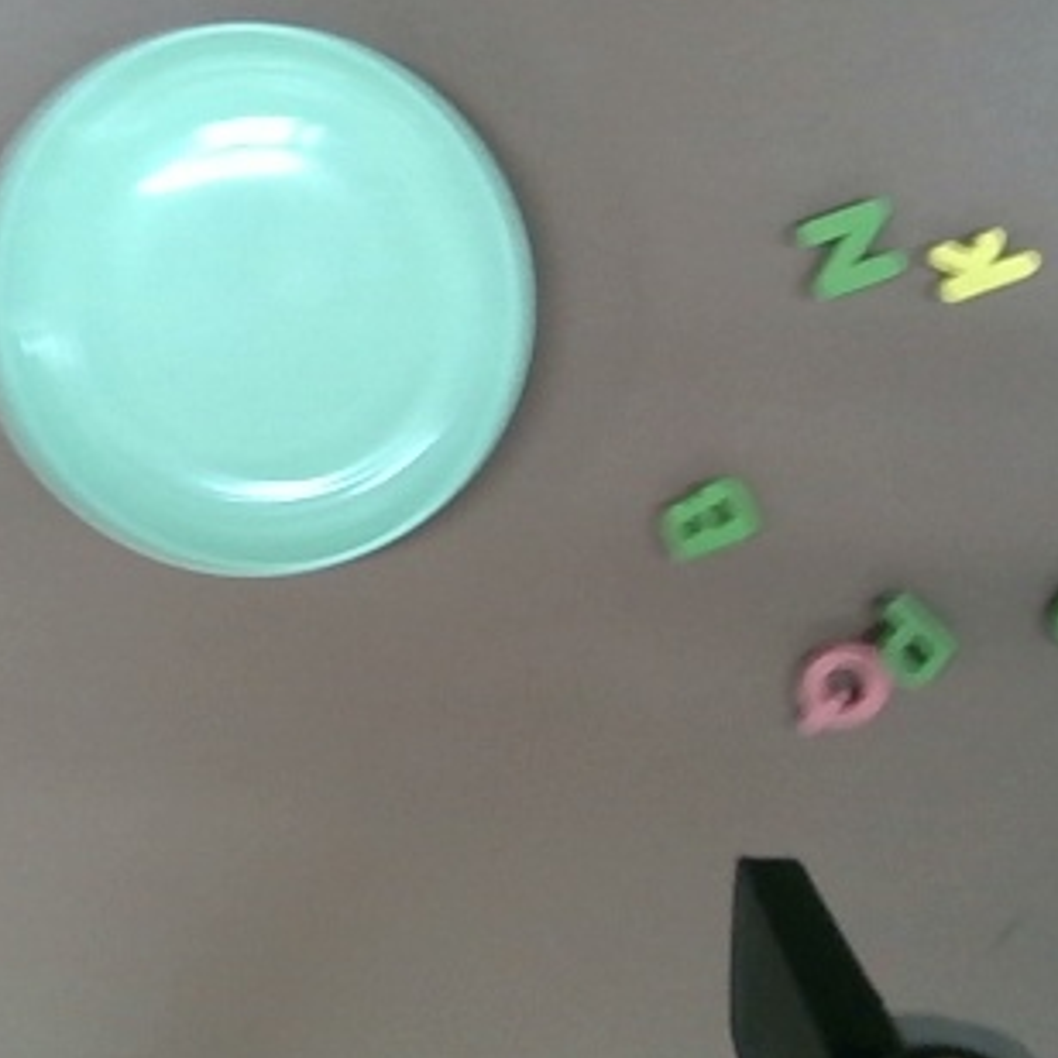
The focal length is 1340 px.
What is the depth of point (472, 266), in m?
0.485
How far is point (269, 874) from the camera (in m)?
0.557
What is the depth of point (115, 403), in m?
0.510
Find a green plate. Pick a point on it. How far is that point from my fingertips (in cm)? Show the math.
Where the fingertips would meet: pixel (339, 930), depth ≈ 16.4 cm
Green plate: pixel (255, 273), depth ≈ 49.9 cm
Forward = object depth − fingertip depth = 49.9 − 16.4 = 33.5 cm
Right of the fingertips ≈ -5.2 cm
Down from the fingertips ≈ -12.0 cm
Total distance = √(forward² + right² + down²) = √(33.5² + (-5.2)² + (-12.0)²) = 36.0 cm
